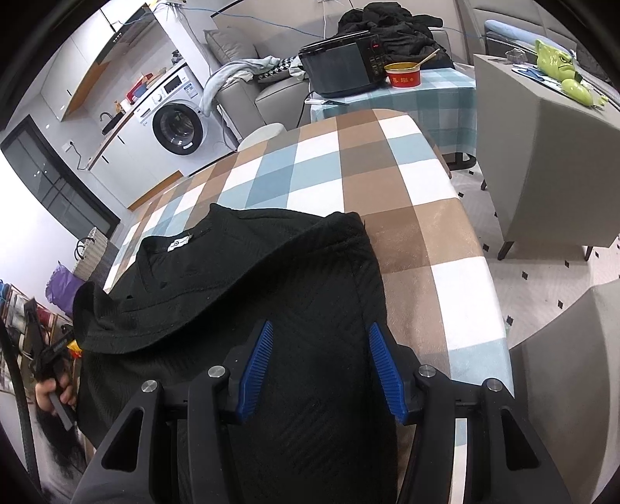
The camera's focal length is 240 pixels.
How far is the black appliance at (341, 66) from where the picture was taken?
A) 58.2 centimetres
B) 33.7 centimetres
A)
i need the depth for point (226, 289)
A) 38.5 centimetres
B) 74.0 centimetres
C) 20.0 centimetres
D) 10.4 centimetres
C)
Would you say the red bowl at (403, 74) sits under 20 centimetres away from the camera?
A) Yes
B) No
B)
Pick the nearer of point (463, 328) and point (285, 216).
A) point (463, 328)
B) point (285, 216)
A)
In the actual world, the black appliance at (341, 66) is how far from the red bowl at (403, 74)?
A) 10.1 centimetres
B) 86.6 centimetres
C) 42.4 centimetres
D) 20.7 centimetres
D)
How far into the scene is point (139, 138), counting from the camera?
A) 747.0 centimetres
B) 437.9 centimetres
C) 150.4 centimetres
D) 256.7 centimetres
C)
